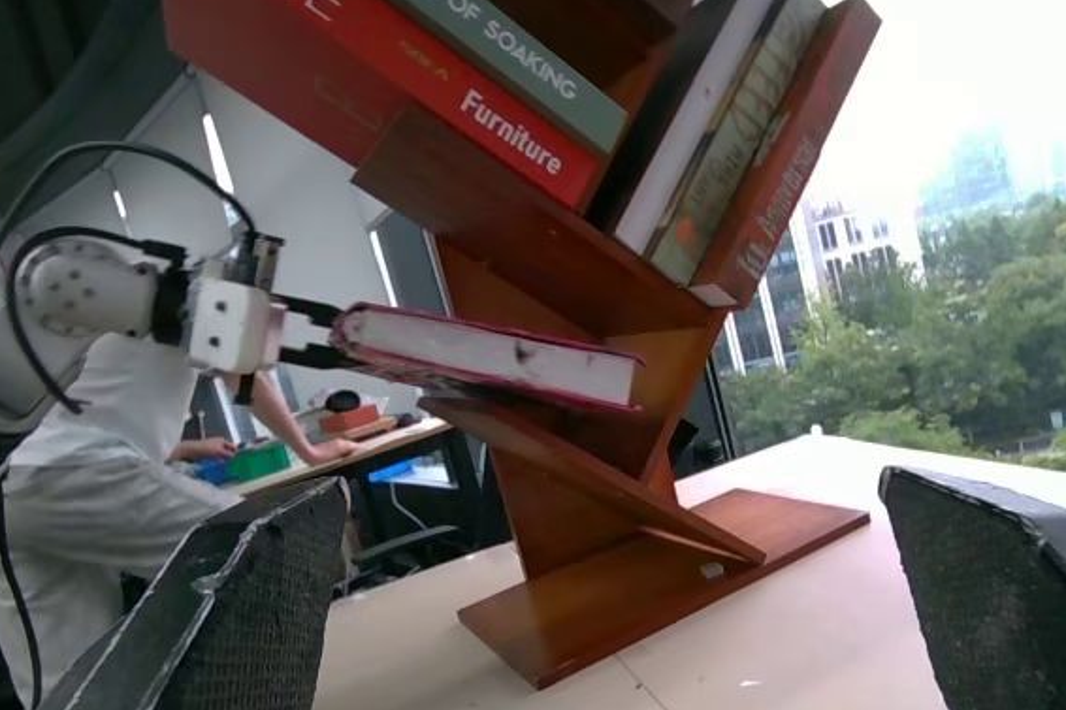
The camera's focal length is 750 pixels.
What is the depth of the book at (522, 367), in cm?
41.1
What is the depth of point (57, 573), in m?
1.129
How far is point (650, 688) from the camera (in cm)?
40.4
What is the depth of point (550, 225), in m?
0.436
